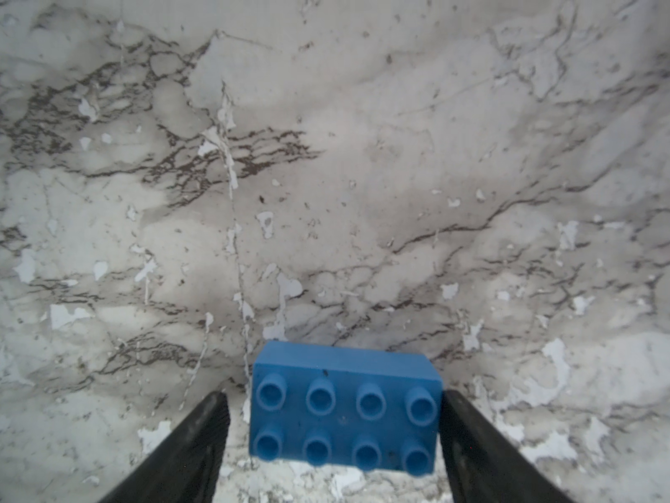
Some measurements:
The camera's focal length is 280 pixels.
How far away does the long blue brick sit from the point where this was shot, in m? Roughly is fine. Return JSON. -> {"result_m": 0.09}
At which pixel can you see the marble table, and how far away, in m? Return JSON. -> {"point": [313, 175], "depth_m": 0.11}
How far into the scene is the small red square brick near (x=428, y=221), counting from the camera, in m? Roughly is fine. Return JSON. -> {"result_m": null}
